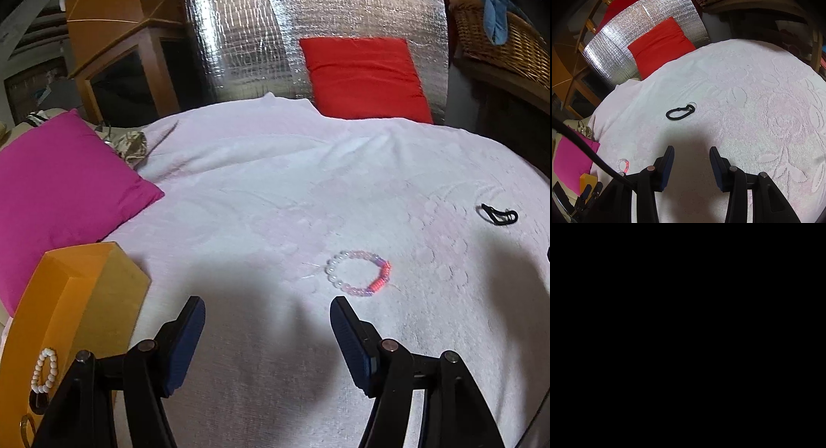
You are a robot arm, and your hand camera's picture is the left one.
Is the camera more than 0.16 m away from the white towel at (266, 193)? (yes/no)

yes

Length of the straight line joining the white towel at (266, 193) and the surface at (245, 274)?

0.132 m

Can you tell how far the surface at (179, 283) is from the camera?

0.209 m

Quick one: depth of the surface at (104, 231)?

0.302 m

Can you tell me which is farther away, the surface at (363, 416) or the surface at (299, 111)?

the surface at (299, 111)

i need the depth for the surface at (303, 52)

0.654 m

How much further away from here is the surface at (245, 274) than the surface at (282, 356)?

0.062 m

